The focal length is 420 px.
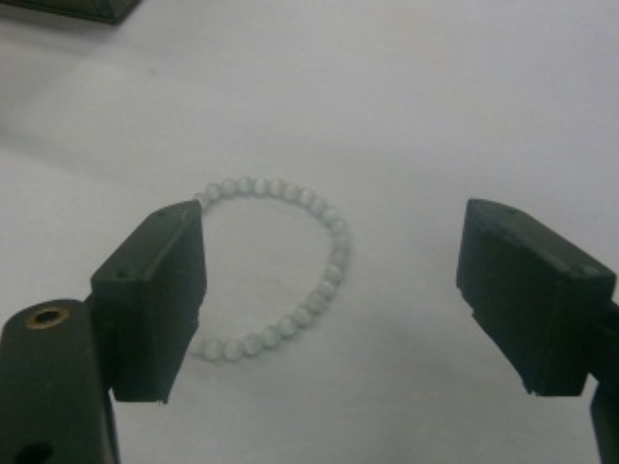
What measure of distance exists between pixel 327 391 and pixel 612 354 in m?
0.074

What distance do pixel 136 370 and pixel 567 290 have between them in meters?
0.074

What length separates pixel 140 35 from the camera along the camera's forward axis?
200mm

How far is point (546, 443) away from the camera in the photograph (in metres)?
0.115

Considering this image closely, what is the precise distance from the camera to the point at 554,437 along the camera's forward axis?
11.5 centimetres

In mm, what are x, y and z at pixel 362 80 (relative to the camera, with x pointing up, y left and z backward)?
(66, -23, -183)

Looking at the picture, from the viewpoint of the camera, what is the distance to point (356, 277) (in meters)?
0.138

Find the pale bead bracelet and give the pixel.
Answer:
(320, 281)

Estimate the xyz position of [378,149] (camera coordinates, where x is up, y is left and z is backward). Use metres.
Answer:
(0.032, -0.026, -0.163)

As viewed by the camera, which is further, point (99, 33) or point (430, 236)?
point (99, 33)

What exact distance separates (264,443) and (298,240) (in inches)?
2.49

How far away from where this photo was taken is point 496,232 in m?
0.087

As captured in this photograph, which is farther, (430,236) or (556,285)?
(430,236)

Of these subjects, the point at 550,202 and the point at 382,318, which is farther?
the point at 550,202

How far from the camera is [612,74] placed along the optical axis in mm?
183

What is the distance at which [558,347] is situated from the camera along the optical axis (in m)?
0.074

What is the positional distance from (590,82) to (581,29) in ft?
0.119

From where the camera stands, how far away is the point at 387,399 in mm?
120
